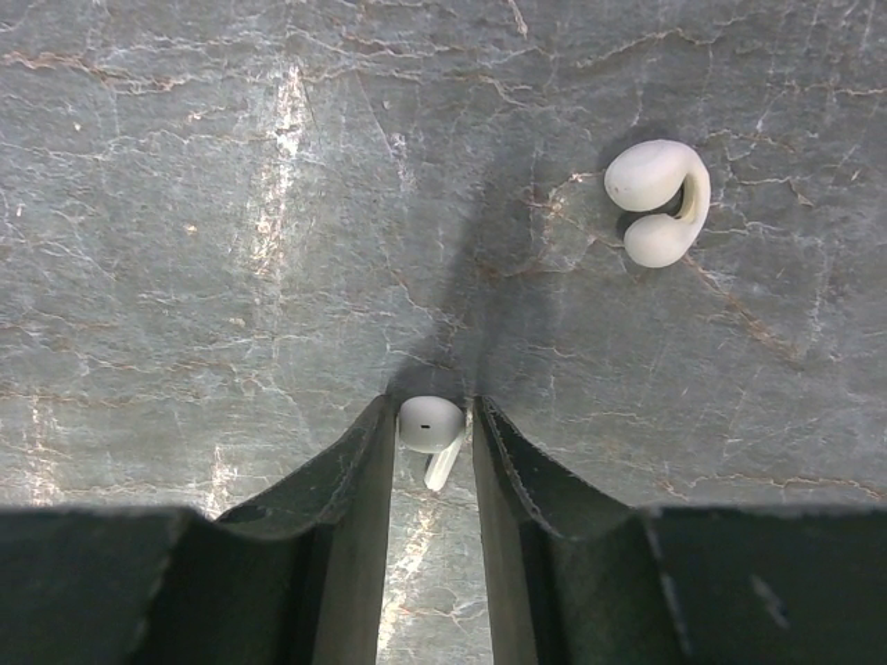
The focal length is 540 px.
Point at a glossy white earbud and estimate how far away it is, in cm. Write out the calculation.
Position in the image: (647, 173)
Endpoints: (644, 143), (682, 255)
Span in the image = sqrt((682 - 644)**2 + (255 - 143)**2) = 118 px
Actual span ~ 2.7 cm
Distance from the camera = focal length * actual span / span in the image = 540 * 2.7 / 118 = 12.4 cm
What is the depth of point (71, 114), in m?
0.127
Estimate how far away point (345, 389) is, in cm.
15.2
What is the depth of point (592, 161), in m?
0.125
